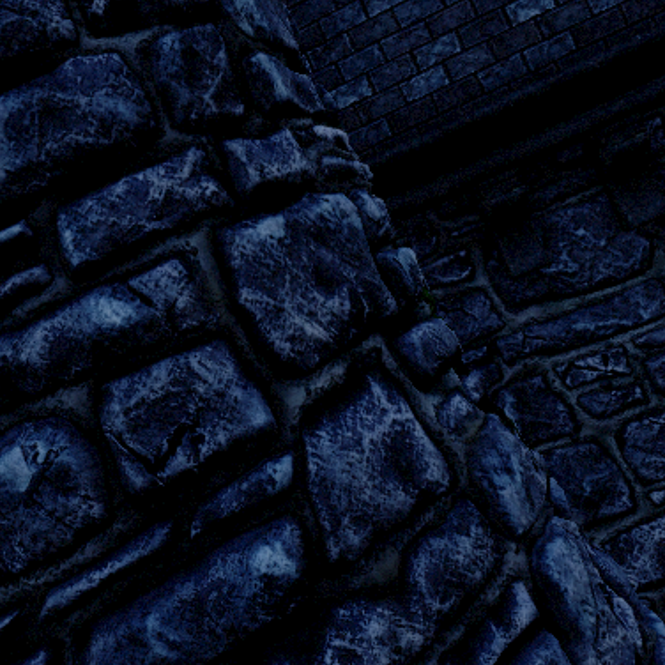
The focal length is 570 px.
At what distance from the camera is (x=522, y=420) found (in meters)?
5.12

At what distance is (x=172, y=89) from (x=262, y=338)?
1.06 meters

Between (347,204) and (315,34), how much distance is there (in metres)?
2.78

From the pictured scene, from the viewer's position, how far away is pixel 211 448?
6.31 feet

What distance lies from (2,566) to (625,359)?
4.80m

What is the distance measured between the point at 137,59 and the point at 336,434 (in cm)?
167

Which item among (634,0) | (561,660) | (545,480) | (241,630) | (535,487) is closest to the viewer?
(241,630)

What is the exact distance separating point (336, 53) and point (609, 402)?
12.1 ft

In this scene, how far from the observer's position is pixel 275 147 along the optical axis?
2328mm

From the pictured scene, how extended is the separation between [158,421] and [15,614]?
30.8 inches

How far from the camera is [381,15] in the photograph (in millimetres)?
4444

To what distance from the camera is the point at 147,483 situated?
188 cm

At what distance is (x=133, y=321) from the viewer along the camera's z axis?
1949 millimetres

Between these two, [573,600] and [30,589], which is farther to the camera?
[573,600]

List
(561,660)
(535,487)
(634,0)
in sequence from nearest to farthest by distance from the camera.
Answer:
(561,660) < (535,487) < (634,0)

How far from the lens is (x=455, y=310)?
5073mm

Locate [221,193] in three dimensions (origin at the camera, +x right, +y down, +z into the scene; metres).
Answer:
(-0.44, -0.54, 2.14)

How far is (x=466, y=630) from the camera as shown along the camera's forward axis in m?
2.14

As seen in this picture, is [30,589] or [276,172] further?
[276,172]

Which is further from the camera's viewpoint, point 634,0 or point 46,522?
point 634,0

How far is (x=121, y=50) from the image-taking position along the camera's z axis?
2.16 metres

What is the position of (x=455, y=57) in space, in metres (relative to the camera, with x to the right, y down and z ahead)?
(0.95, -2.17, 4.44)

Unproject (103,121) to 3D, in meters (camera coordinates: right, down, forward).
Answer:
(-0.89, -0.82, 2.08)
